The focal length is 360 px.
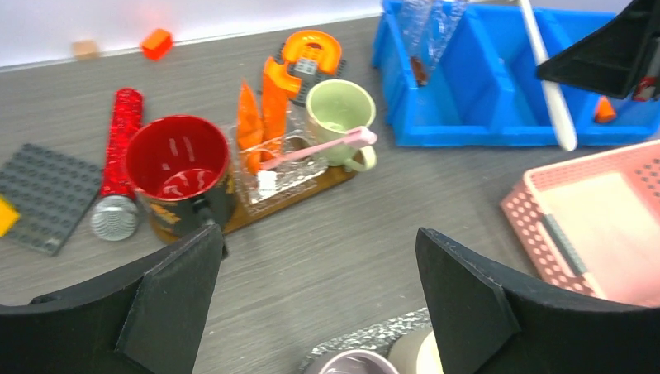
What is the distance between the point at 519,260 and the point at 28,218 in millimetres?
652

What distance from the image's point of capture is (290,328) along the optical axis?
423mm

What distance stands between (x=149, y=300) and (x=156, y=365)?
0.72 inches

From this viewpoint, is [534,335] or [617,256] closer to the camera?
[534,335]

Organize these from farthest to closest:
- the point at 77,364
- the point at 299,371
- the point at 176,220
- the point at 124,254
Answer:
the point at 124,254 → the point at 299,371 → the point at 176,220 → the point at 77,364

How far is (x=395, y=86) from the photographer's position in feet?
1.794

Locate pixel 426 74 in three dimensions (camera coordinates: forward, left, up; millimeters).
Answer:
(628, -169, 196)

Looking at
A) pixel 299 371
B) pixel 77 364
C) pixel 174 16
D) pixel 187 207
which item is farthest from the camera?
pixel 174 16

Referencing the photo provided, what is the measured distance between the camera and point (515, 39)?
2.206ft

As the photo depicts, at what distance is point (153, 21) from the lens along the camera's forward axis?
0.596 metres

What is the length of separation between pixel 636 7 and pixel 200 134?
402 mm

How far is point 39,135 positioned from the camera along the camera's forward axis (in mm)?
495

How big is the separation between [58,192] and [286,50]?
404 millimetres

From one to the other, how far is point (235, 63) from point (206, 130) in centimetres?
27.9

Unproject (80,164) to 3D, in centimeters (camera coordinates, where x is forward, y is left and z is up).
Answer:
(47.3, 33.7, 3.1)

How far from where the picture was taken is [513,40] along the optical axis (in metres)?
0.677

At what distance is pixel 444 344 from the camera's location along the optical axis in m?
0.114

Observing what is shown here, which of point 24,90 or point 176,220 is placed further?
point 24,90

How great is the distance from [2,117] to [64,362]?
0.626 m

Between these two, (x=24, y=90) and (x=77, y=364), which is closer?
(x=77, y=364)

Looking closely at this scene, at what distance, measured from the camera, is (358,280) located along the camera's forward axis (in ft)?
1.521

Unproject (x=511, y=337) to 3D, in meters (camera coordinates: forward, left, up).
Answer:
(0.074, -0.038, -0.031)

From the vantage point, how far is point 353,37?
69.9 centimetres
